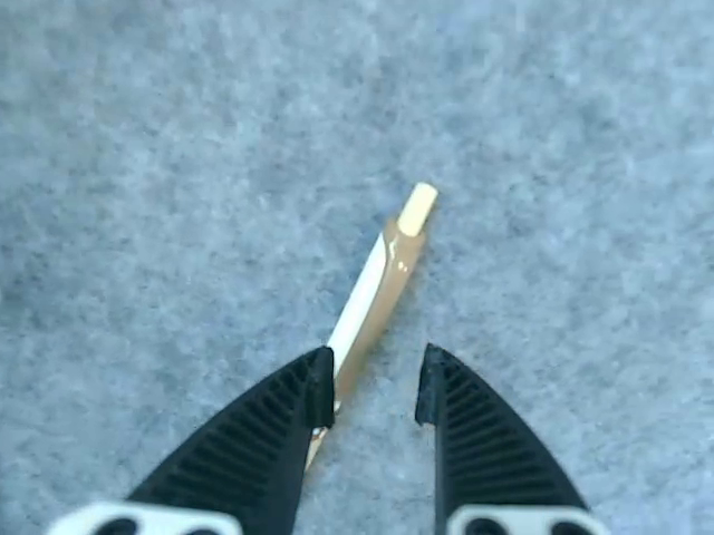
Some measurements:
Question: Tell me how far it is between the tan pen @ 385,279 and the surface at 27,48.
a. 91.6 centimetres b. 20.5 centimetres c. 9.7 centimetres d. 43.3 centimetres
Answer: c

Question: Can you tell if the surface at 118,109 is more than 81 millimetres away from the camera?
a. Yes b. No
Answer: a

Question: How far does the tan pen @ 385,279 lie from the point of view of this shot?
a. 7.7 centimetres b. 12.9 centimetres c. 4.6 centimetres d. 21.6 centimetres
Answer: b

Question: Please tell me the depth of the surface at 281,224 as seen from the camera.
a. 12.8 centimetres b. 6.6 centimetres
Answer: a

